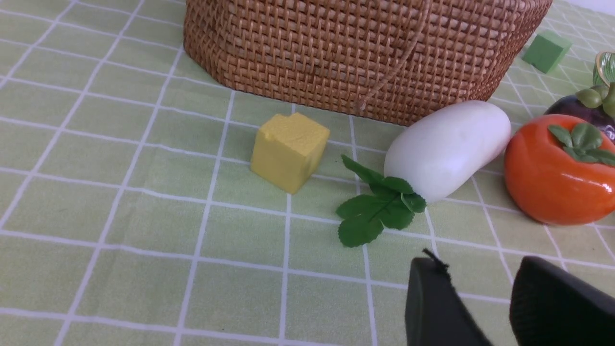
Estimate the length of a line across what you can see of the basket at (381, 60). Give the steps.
True size ≈ 24.7 cm
Edge pixels: (196, 62), (512, 62)
Size in the image = 512 − 196 = 316 px
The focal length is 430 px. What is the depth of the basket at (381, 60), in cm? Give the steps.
Distance from the camera = focal length × true size ÷ size in the image = 430 × 24.7 ÷ 316 = 33.6 cm
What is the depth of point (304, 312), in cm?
22.3
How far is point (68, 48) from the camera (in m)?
0.318
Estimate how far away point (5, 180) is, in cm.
22.5
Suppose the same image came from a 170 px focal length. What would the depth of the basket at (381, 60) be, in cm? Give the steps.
Distance from the camera = focal length × true size ÷ size in the image = 170 × 24.7 ÷ 316 = 13.3 cm
